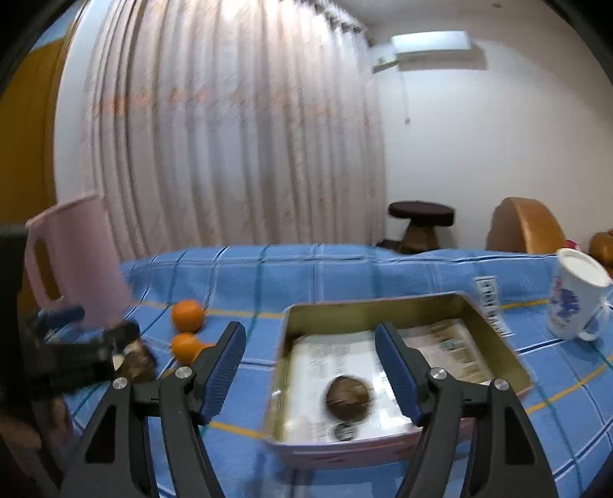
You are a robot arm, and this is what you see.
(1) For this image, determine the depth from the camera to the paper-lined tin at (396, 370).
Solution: The paper-lined tin at (396, 370) sits about 0.08 meters away.
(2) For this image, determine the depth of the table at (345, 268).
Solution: The table at (345, 268) sits about 0.30 meters away.
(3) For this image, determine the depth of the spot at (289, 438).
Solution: The spot at (289, 438) sits about 0.14 meters away.
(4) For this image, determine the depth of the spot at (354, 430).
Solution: The spot at (354, 430) sits about 0.14 meters away.
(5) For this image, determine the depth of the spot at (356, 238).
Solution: The spot at (356, 238) sits about 2.13 meters away.
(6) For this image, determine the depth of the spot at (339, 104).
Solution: The spot at (339, 104) sits about 1.59 meters away.
